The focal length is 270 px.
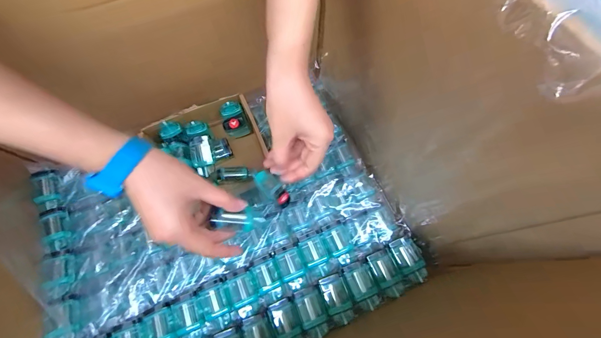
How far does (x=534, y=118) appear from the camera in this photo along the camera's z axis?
0.183 meters

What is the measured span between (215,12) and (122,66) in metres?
0.142

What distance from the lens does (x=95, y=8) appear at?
317 millimetres

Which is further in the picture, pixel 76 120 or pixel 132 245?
pixel 132 245

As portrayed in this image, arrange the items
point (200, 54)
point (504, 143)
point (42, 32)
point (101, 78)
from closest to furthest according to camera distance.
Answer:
point (504, 143)
point (42, 32)
point (101, 78)
point (200, 54)

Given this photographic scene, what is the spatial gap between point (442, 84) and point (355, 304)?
0.277 metres

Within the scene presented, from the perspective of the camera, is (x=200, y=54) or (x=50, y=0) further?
(x=200, y=54)

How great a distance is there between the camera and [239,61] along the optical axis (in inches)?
15.67

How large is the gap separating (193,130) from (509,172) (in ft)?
1.268

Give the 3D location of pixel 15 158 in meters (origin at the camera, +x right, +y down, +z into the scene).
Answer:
(-0.407, -0.015, 0.384)

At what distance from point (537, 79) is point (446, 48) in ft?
0.264

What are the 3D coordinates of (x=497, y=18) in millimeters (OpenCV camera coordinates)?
(129, -98, 176)

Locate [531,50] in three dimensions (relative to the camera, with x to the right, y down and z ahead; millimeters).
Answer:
(141, -72, 163)

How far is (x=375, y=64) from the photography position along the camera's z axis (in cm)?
32.5

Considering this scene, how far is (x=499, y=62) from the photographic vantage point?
0.617 ft

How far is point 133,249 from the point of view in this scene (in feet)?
1.289

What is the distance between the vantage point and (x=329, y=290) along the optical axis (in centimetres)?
35.1

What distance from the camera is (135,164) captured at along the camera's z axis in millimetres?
241

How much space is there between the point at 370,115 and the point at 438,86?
0.396 feet

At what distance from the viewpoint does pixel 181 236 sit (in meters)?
0.248

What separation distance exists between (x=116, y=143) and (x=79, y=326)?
27.2 cm

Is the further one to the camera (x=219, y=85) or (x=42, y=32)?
(x=219, y=85)

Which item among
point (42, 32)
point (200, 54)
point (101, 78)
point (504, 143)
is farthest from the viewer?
point (200, 54)
